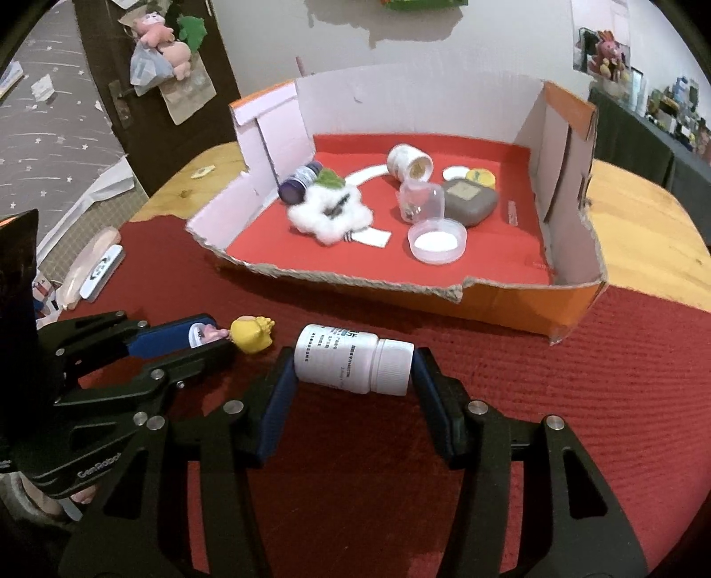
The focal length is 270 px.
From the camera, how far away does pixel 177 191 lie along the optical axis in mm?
391

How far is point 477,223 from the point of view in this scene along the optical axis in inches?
7.44

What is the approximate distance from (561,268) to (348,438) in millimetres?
166

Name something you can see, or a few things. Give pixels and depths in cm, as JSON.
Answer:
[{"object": "dark door", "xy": [164, 141], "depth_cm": 95.6}]

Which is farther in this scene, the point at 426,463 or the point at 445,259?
the point at 445,259

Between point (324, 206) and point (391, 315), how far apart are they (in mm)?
110

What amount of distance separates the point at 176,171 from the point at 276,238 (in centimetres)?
129.8

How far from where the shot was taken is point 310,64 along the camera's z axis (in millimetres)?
1034

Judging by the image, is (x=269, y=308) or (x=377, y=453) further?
(x=269, y=308)

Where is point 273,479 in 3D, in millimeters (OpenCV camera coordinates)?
(-42, 102, 112)

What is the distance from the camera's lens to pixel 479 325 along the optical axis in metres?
0.15

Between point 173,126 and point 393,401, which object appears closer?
point 393,401

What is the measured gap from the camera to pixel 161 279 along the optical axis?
0.772ft

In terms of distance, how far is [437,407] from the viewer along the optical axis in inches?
3.16

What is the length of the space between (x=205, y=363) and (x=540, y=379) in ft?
0.58

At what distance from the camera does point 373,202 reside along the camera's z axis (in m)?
0.24

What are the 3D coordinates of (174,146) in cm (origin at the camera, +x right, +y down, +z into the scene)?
(-89.1, -68.5, 102.2)

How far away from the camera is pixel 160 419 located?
61mm
